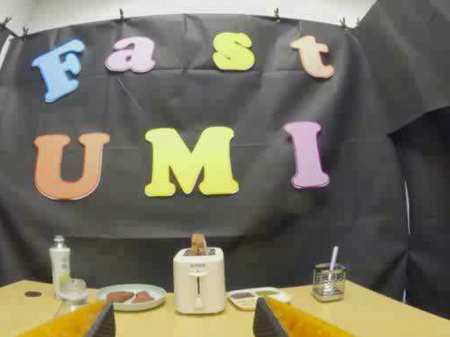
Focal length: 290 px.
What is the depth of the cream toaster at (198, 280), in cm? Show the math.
True span: about 11.8 cm
Edge pixels: (174, 280), (225, 280)
Span in pixels = 225 - 174 = 51 px
Depth = focal length * true span / span in pixels = 290 * 11.8 / 51 = 67.1 cm
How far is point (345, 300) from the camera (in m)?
0.624
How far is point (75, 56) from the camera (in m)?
1.098
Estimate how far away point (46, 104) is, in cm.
105.6
